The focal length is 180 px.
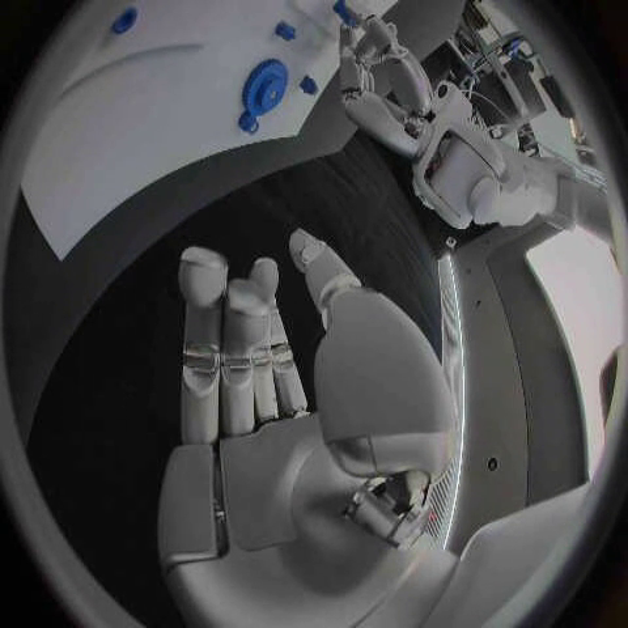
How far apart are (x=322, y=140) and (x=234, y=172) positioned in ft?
0.997

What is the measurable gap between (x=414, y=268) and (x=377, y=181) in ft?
2.742

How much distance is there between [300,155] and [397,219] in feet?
5.460

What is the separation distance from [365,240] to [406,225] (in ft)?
3.510

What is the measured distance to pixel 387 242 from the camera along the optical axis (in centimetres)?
137.8

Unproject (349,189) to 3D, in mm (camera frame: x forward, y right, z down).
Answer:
(1203, 309, -758)

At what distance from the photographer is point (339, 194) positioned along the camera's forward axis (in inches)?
43.12

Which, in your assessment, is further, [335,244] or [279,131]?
[335,244]

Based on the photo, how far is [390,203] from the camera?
1.660 m

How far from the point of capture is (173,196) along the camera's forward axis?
168 millimetres

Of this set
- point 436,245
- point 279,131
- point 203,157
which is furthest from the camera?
point 436,245

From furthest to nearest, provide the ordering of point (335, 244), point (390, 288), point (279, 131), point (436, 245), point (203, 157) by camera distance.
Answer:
point (436, 245) → point (390, 288) → point (335, 244) → point (279, 131) → point (203, 157)

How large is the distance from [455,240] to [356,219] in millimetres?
2359

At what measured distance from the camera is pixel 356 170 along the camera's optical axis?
1354 millimetres

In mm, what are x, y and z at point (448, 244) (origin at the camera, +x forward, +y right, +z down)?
(2315, 2299, -922)

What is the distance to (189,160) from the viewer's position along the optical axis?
144mm

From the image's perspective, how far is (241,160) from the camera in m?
0.233

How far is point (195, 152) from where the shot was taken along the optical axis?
143 millimetres

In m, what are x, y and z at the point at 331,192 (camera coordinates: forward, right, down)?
(1.047, 0.145, -0.627)

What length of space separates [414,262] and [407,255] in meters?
0.156

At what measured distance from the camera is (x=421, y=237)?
7.043 ft

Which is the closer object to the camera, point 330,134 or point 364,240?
point 330,134

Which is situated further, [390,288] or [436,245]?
[436,245]
